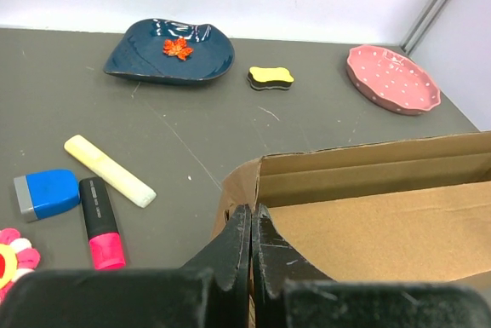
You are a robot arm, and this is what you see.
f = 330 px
Input: how far ahead along the gripper direction is the blue eraser at (47, 193)
Round it.
Output: 0.10 m.
Input: Give me the depth of the box at (418, 209). Round it.
Output: 0.20 m.
Input: What is the projected distance from the fingertips to the pink-and-black marker at (102, 230) along the approach direction? Round it.
Output: 0.08 m.
Input: Test item: indicate whether the blue eraser at (47, 193) is located left or right of the gripper.
Output: Left.
